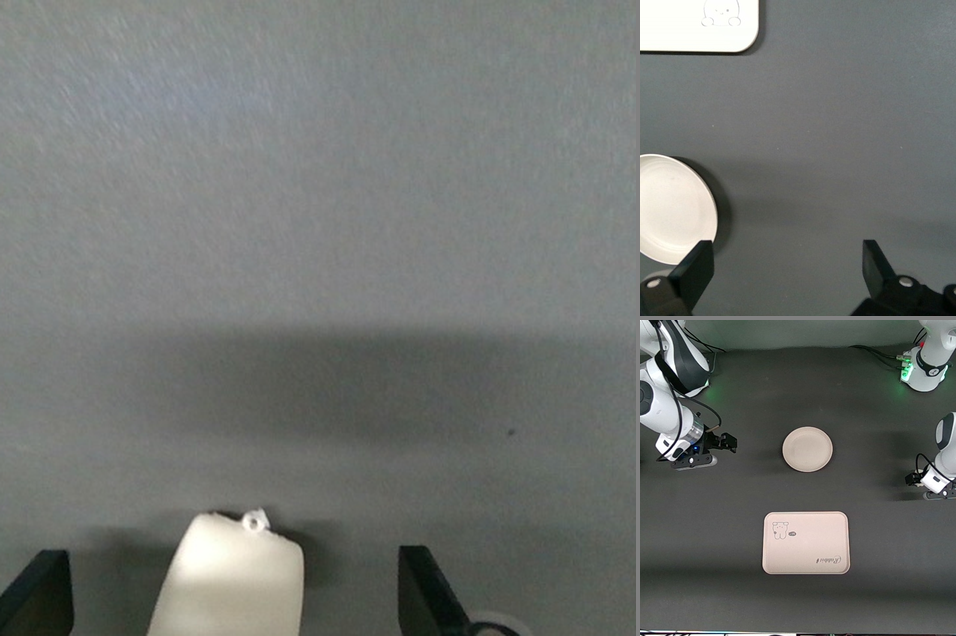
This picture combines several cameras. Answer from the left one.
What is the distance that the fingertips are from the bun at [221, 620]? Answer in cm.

approx 2.4 centimetres

